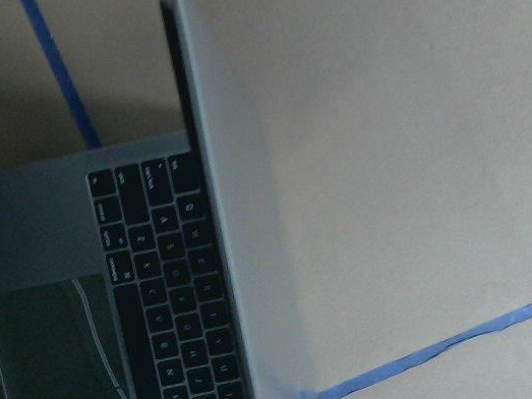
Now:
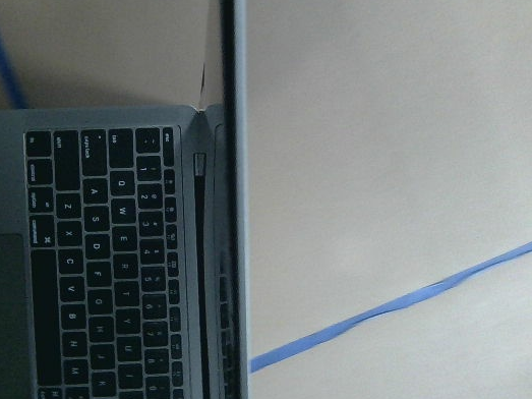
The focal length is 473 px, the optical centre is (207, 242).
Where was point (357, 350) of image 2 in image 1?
[453, 375]
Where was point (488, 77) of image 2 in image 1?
out of view
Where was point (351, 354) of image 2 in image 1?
[447, 379]
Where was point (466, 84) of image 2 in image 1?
out of view
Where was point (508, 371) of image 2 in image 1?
out of view
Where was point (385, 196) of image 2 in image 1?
[479, 209]
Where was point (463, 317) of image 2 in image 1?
out of view
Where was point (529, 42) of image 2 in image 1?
out of view
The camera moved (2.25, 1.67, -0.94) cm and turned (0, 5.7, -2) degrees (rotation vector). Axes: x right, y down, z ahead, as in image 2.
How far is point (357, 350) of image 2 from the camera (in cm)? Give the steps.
Match in image 1: (453, 375)
Lens distortion: small
Corrected for the turn = (453, 375) rotated by (0, -5.7, 2) degrees = (392, 376)
Parallax in x = 392 - 357 = 35 px
Pixels from centre = 392 - 207 = 185 px
Depth = (focal length * move right - pixels from centre * move ahead) / parallax = (473 * 2.25 - 185 * (-0.94)) / 35 = (1064.25 - (-173.9)) / 35 = 1238.15 / 35 = 35.4 cm
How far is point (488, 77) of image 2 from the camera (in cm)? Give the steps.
Match in image 1: out of view, so can't triangulate
Estimated depth ≈ 35.1 cm
